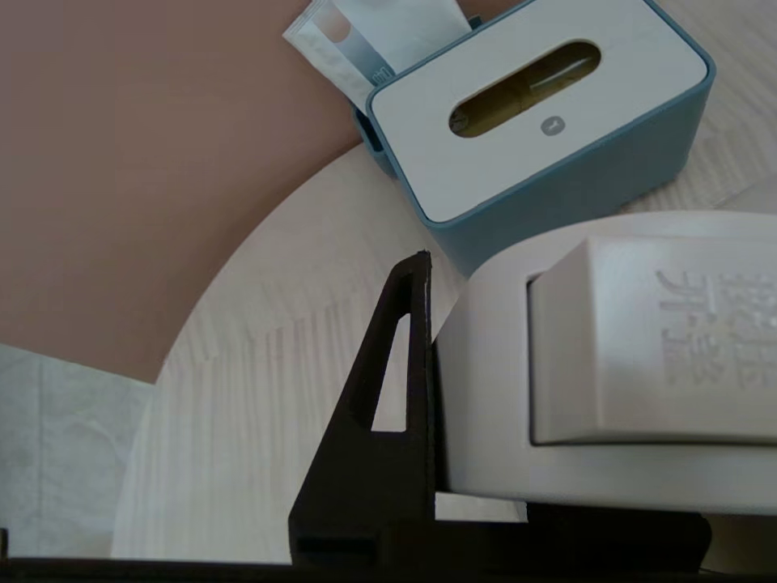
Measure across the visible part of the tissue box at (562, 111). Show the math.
Actual size ≈ 17.3 cm
Edges: (409, 198), (690, 39)
Apparent size = √((690 - 409)² + (198 - 39)²) = 323 px
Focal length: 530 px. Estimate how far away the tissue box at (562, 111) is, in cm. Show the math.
Distance from the camera = focal length × actual size / apparent size = 530 × 17.3 / 323 = 28.4 cm
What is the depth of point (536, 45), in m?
0.317
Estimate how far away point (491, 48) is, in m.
0.327
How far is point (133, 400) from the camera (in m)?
1.435
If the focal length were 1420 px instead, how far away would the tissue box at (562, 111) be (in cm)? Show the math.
Distance from the camera = focal length × actual size / apparent size = 1420 × 17.3 / 323 = 76.1 cm
